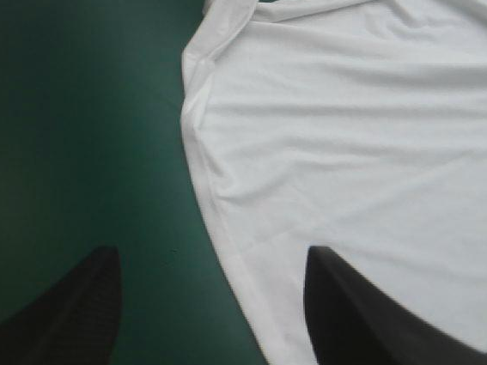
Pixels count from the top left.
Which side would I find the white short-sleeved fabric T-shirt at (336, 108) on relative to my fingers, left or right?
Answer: right
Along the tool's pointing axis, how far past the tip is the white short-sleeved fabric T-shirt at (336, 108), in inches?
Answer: 13.7 in
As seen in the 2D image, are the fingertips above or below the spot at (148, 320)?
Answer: above
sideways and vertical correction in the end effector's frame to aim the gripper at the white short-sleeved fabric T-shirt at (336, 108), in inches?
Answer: right: 5.3 in / down: 1.3 in
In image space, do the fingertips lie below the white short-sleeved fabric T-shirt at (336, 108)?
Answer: yes
